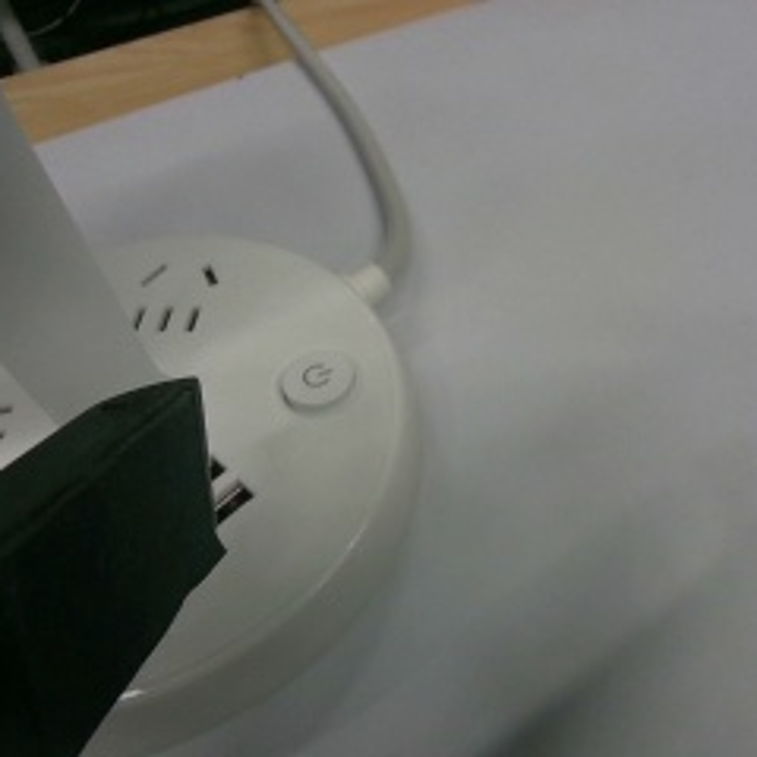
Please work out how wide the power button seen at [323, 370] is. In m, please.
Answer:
roughly 0.015 m
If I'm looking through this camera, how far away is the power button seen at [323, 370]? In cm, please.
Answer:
It's about 14.9 cm away.
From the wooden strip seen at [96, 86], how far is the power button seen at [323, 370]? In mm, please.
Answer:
Approximately 250 mm.
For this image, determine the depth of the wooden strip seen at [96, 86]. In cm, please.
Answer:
I'd say 30.8 cm.
